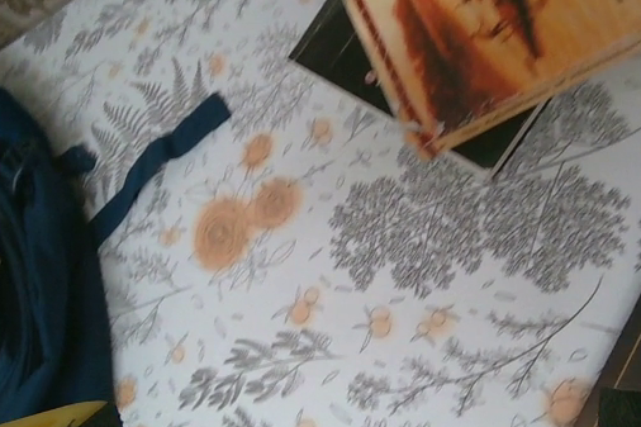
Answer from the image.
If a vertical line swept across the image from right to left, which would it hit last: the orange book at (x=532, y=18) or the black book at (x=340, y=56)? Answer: the black book
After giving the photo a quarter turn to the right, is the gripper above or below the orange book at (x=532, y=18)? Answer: above
